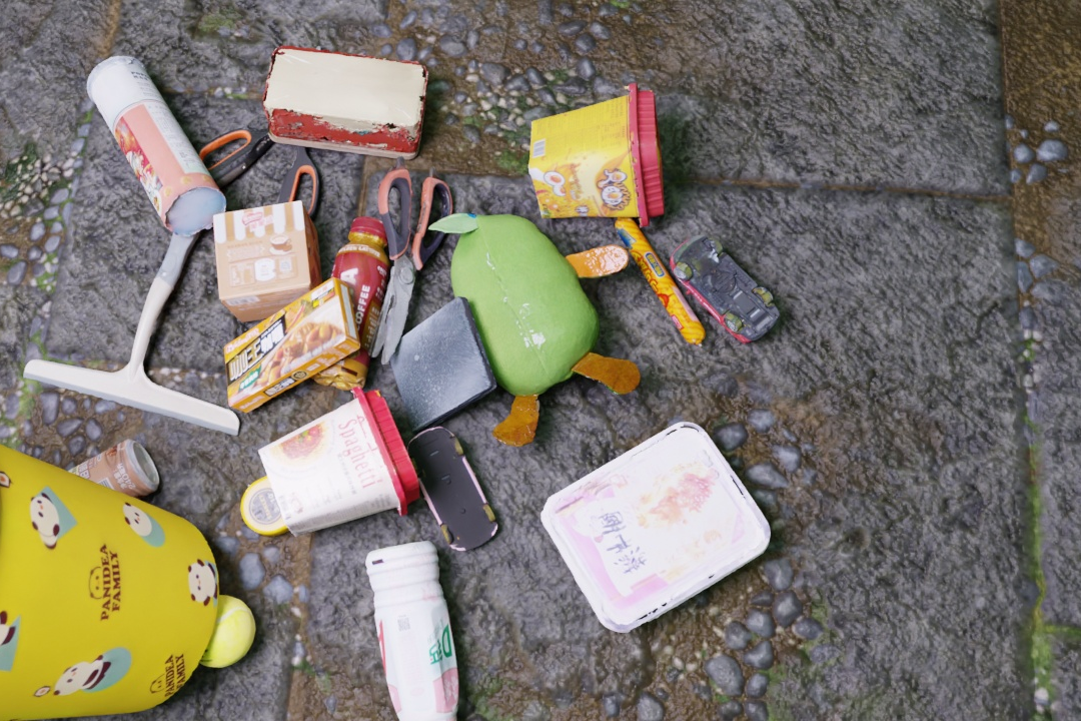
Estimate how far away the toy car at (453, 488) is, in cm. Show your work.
Edge pixels: (422, 431), (478, 547)
Real span parallel to the image plane ~ 12.5 cm
Span in the image = sqrt((478 - 422)**2 + (547 - 431)**2) = 129 px
Focal length ~ 920 px
Distance = focal length * real span / span in the image = 920 * 12.5 / 129 = 89.1 cm
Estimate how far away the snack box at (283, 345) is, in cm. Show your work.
Edge pixels: (227, 384), (354, 310)
Real span parallel to the image plane ~ 14.5 cm
Span in the image = sqrt((354 - 227)**2 + (384 - 310)**2) = 147 px
Distance = focal length * real span / span in the image = 920 * 14.5 / 147 = 90.7 cm
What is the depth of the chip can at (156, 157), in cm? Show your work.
Edge pixels: (103, 60), (206, 229)
Real span parallel to the image plane ~ 21.2 cm
Span in the image = sqrt((206 - 103)**2 + (229 - 60)**2) = 198 px
Distance = focal length * real span / span in the image = 920 * 21.2 / 198 = 98.5 cm
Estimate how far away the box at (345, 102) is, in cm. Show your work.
Edge pixels: (265, 93), (424, 112)
Real span parallel to the image plane ~ 17.1 cm
Span in the image = sqrt((424 - 265)**2 + (112 - 93)**2) = 160 px
Distance = focal length * real span / span in the image = 920 * 17.1 / 160 = 98.3 cm
